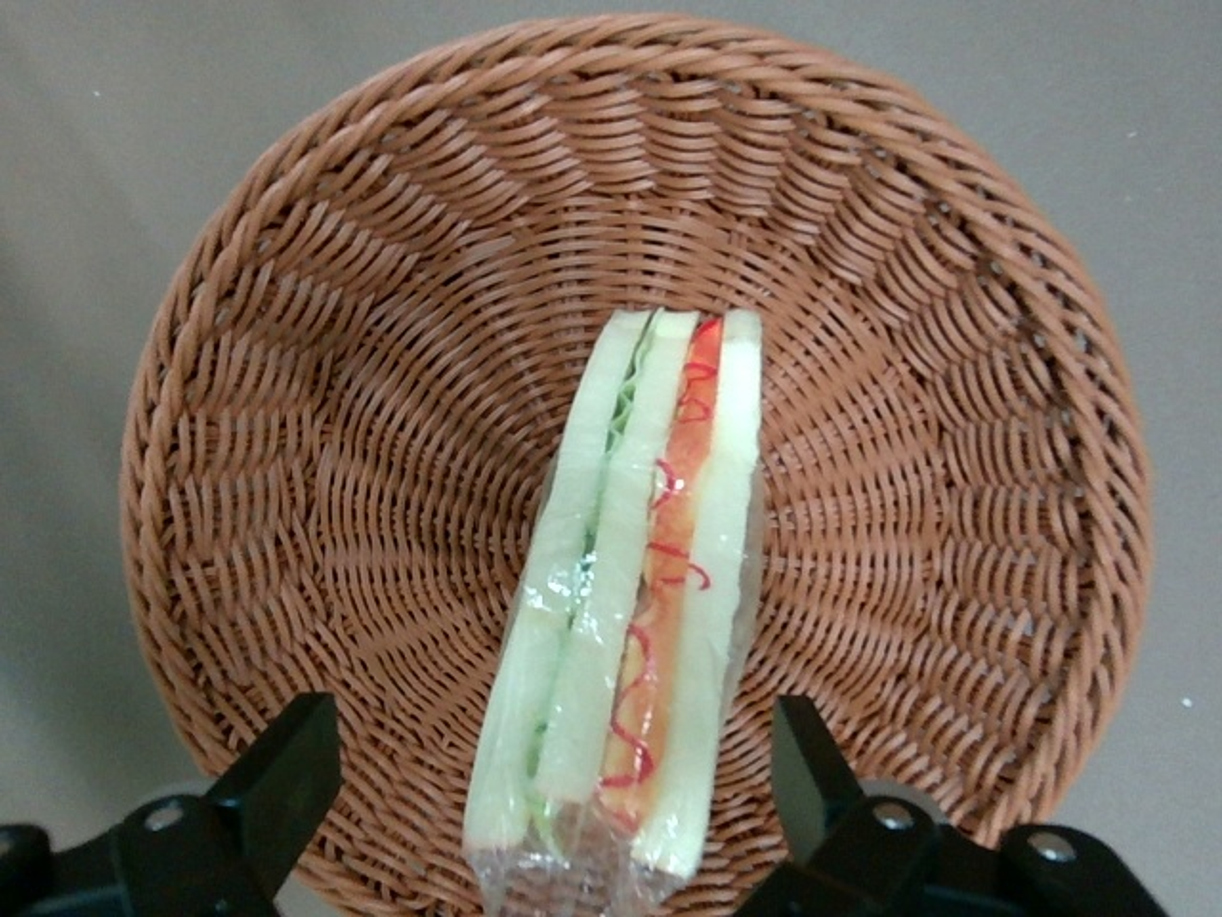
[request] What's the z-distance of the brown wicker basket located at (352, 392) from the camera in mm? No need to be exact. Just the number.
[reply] 251
